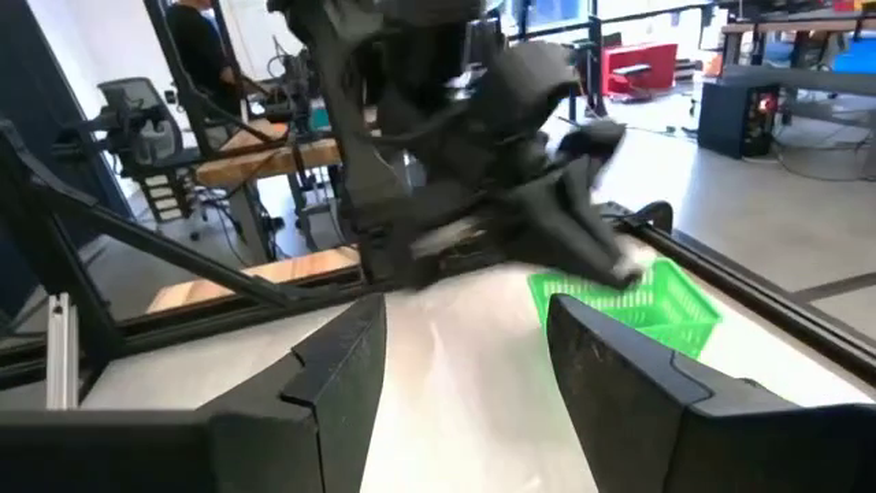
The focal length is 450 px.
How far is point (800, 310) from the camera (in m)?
0.431
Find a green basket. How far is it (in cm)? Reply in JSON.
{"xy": [664, 307], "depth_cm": 46.3}
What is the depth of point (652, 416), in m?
0.067
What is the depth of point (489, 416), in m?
0.391
